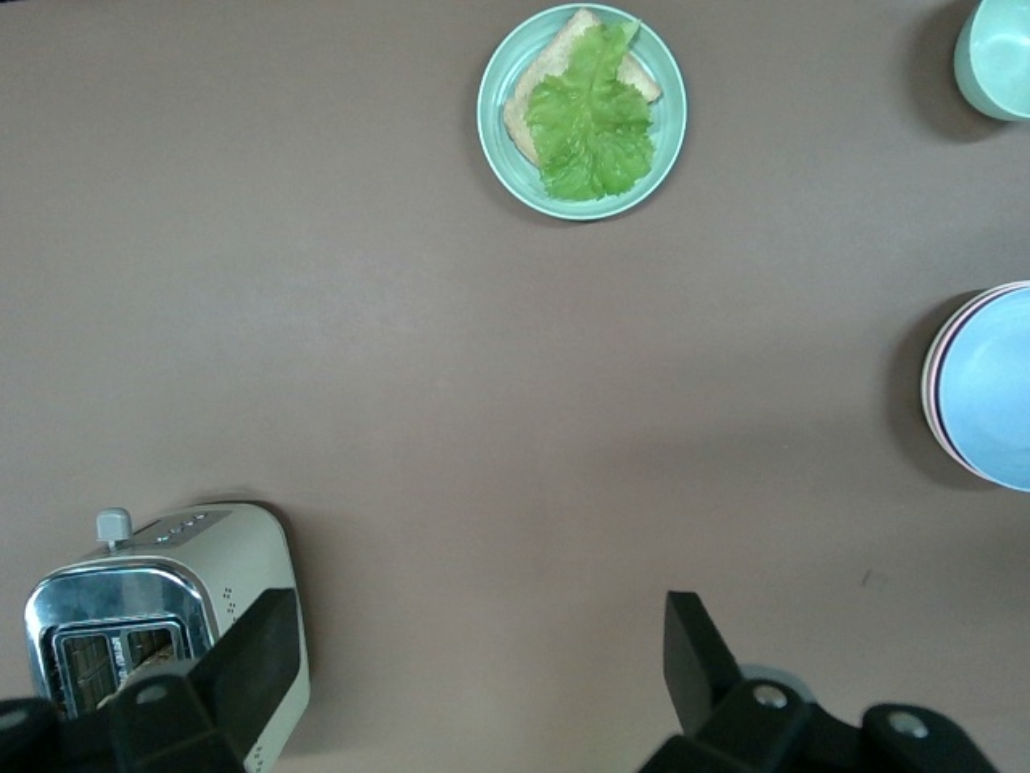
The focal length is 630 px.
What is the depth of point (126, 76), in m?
0.613
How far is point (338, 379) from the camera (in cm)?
64.4
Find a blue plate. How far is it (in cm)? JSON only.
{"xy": [985, 371], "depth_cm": 62.0}
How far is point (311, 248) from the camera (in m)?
0.630
